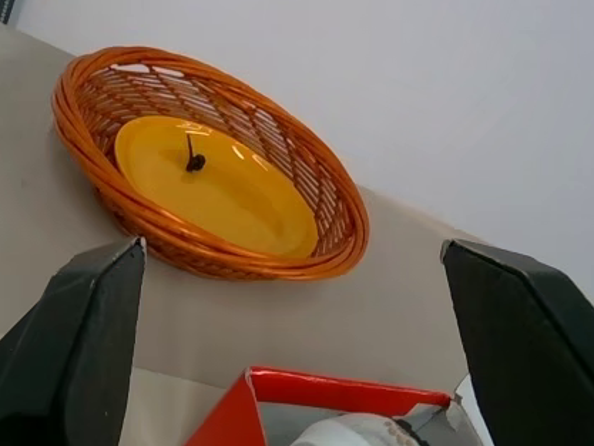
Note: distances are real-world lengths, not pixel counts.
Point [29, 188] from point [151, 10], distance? 460 millimeters.
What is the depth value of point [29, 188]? 371 millimeters.
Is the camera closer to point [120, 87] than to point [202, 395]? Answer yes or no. No.
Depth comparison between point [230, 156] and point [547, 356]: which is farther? Point [230, 156].
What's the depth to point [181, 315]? 363 millimeters.
